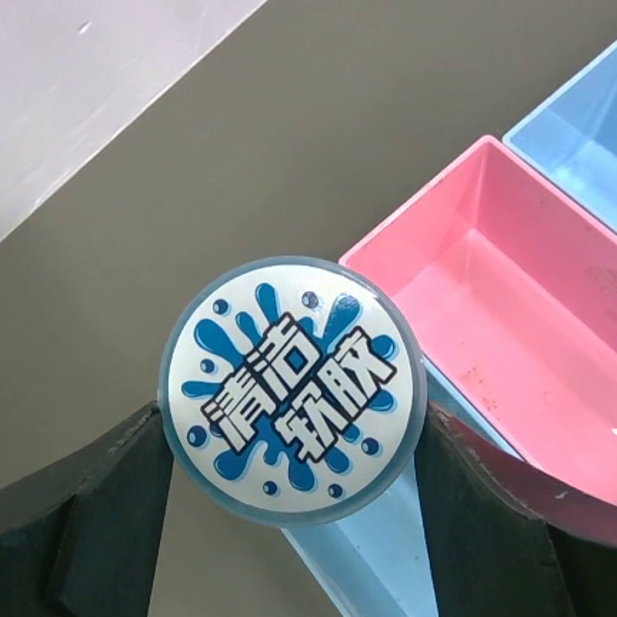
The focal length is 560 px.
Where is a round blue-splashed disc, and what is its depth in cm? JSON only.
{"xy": [312, 357], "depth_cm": 12.7}
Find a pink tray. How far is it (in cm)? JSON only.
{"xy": [582, 350], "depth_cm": 24.2}
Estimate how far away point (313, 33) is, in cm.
32.4
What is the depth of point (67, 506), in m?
0.08
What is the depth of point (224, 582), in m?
0.25
